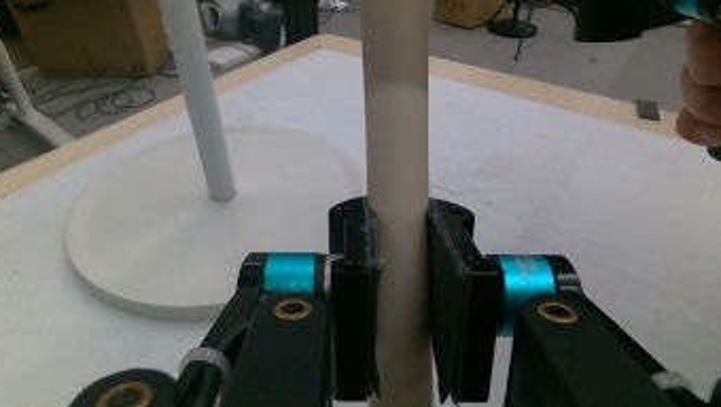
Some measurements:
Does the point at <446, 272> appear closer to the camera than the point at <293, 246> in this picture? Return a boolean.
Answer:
true
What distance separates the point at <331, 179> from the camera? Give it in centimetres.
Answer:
I'd estimate 35.0 cm.
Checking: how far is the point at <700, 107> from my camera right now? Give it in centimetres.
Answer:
22.3 cm, roughly.
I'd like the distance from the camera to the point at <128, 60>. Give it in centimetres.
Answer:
I'd estimate 215.6 cm.
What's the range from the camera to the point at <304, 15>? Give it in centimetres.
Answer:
Somewhere near 141.1 cm.
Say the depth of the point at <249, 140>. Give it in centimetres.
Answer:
Roughly 39.2 cm from the viewpoint.
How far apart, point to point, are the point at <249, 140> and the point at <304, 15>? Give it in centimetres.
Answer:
About 114.6 cm.
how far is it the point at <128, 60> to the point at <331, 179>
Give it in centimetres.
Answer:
Somewhere around 220.0 cm.
